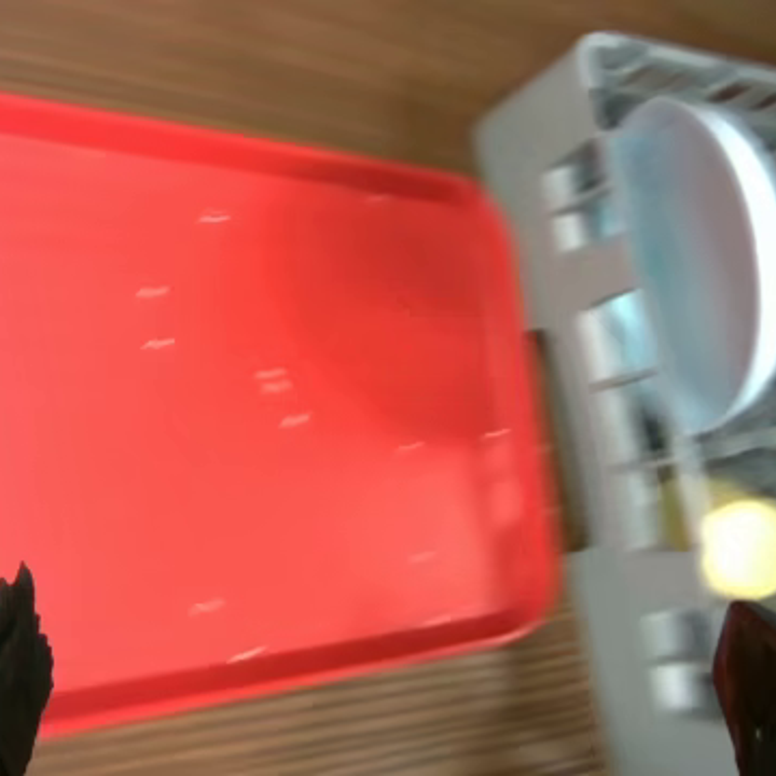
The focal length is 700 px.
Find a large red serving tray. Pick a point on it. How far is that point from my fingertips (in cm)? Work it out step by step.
Where the fingertips would meet: at (376, 637), depth ≈ 9.5 cm
Large red serving tray: at (139, 365), depth ≈ 36.0 cm
Ahead = object depth − fingertip depth = 36.0 − 9.5 = 26.5 cm
Right of the fingertips ≈ -12.5 cm
Down from the fingertips ≈ -4.6 cm
Total distance = √(ahead² + right² + down²) = √(26.5² + (-12.5)² + (-4.6)²) = 29.7 cm
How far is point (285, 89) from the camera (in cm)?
44.4
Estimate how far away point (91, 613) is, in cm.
32.4
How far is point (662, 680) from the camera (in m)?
0.416
